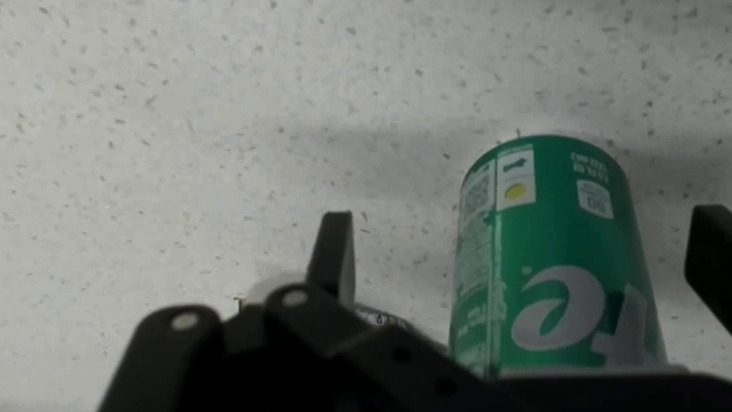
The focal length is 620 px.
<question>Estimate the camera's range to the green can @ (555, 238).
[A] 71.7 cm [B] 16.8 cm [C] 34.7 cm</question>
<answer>B</answer>
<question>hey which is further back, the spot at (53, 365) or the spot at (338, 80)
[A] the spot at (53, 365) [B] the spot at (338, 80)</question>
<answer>A</answer>
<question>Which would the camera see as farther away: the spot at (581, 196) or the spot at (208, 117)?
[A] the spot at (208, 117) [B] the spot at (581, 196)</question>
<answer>A</answer>
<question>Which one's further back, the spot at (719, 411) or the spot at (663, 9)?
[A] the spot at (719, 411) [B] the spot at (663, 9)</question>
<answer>B</answer>
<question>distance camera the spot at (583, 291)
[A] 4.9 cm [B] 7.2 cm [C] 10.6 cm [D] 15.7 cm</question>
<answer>D</answer>
